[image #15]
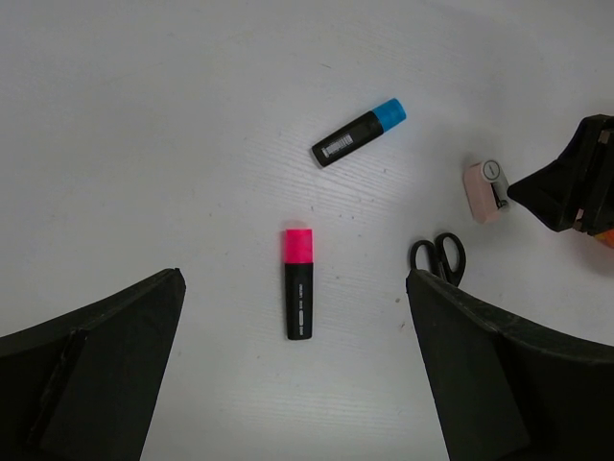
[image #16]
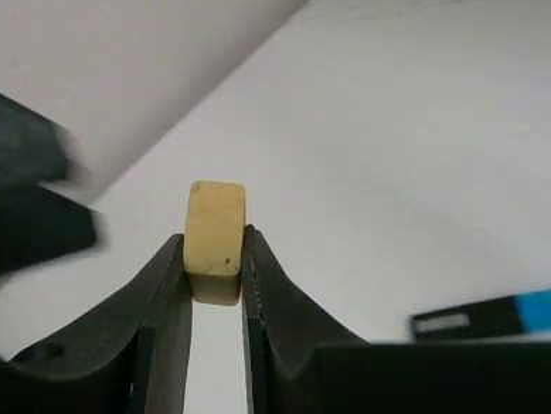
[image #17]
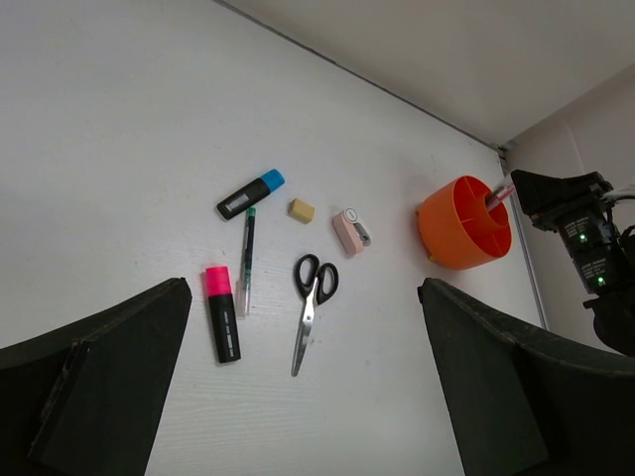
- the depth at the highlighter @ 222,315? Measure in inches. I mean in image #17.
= 16.4
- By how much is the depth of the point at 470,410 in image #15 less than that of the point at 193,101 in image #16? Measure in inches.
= 25.3
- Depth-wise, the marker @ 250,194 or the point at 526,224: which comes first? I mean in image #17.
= marker @ 250,194
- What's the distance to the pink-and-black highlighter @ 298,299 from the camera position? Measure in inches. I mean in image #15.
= 13.7
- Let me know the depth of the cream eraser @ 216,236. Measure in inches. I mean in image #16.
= 5.0
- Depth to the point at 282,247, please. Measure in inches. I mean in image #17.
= 20.1
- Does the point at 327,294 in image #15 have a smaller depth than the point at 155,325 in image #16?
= No.
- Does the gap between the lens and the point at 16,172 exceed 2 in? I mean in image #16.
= Yes.
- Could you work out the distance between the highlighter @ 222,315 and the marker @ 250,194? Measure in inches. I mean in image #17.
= 6.3
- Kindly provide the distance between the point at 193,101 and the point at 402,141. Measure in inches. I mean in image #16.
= 12.6
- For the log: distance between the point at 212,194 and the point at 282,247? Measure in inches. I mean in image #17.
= 4.4
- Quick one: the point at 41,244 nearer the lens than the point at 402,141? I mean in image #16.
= Yes.
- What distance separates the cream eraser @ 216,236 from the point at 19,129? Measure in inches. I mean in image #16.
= 1.9
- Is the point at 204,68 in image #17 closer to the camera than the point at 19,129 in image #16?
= No.
